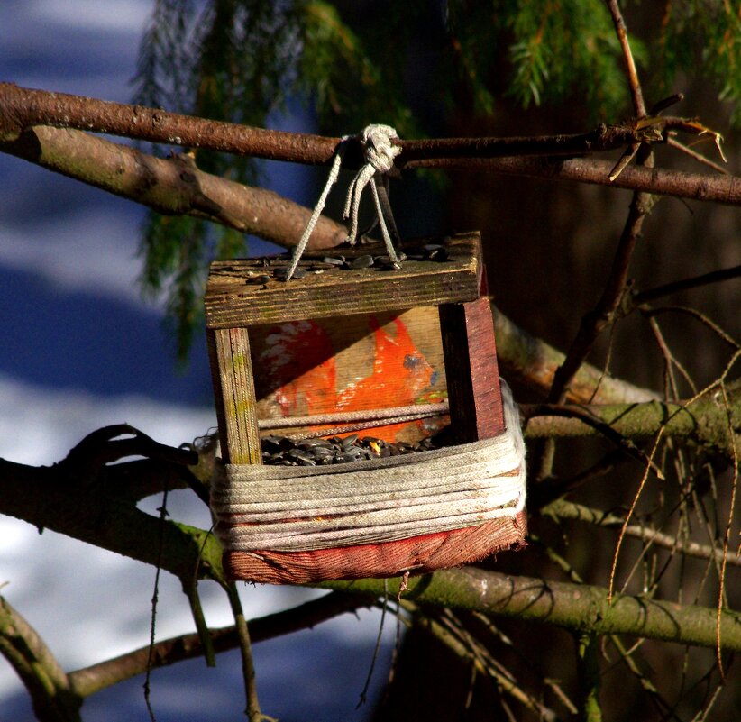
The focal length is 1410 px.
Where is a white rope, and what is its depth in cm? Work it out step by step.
Location: (373, 495)
Edge pixels: (219, 519), (522, 473)
Span in the image = √((522 - 219)² + (519 - 473)²) = 306 px
Actual span ≈ 13.4 cm
Depth = focal length × actual span / span in the image = 1410 × 13.4 / 306 = 61.7 cm
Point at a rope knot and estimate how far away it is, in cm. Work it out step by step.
Location: (367, 174)
Edge pixels: (289, 278), (390, 127)
Span in the image = √((390 - 289)² + (278 - 127)²) = 182 px
Actual span ≈ 8.3 cm
Depth = focal length × actual span / span in the image = 1410 × 8.3 / 182 = 64.3 cm
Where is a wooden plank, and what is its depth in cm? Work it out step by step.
Location: (340, 287)
Edge pixels: (205, 301), (480, 271)
Span in the image = √((480 - 205)² + (301 - 271)²) = 277 px
Actual span ≈ 12.0 cm
Depth = focal length × actual span / span in the image = 1410 × 12.0 / 277 = 61.1 cm
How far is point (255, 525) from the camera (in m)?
0.62
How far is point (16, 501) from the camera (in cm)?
78.8
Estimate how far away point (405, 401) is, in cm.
78.8
